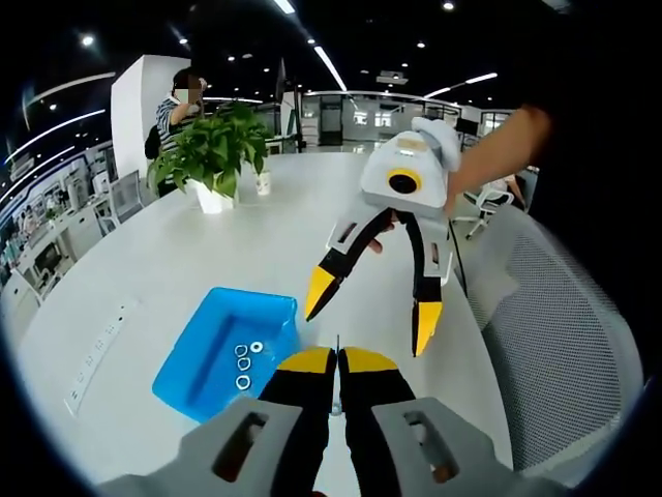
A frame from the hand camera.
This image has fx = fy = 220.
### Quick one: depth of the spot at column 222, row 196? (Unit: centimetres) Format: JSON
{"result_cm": 55}

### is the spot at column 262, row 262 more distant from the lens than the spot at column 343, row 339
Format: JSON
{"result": true}

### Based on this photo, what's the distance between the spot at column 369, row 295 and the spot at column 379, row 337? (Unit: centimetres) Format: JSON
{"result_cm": 8}

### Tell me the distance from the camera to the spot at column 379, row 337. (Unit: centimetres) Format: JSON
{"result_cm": 26}

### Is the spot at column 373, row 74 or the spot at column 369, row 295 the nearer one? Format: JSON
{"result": "spot at column 369, row 295"}

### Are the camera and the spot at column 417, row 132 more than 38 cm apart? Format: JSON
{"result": false}

